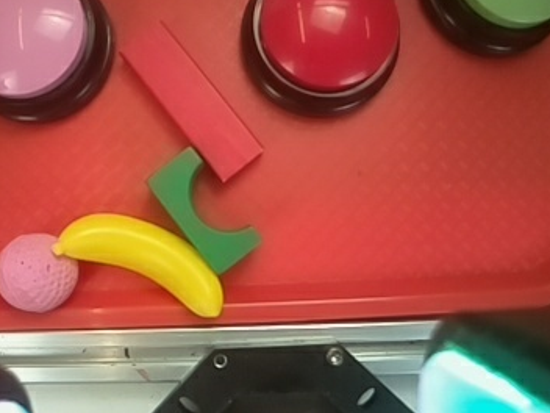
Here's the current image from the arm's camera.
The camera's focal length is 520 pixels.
**the depth at the surface at (488,152)? In cm, please.**
30.3 cm

**Please tell me the depth of the metal counter strip @ (121,341) as seen from the camera. In cm, please.**
27.0 cm

**Distance of the surface at (32,7) from camera < 60 cm? (yes/no)**
yes

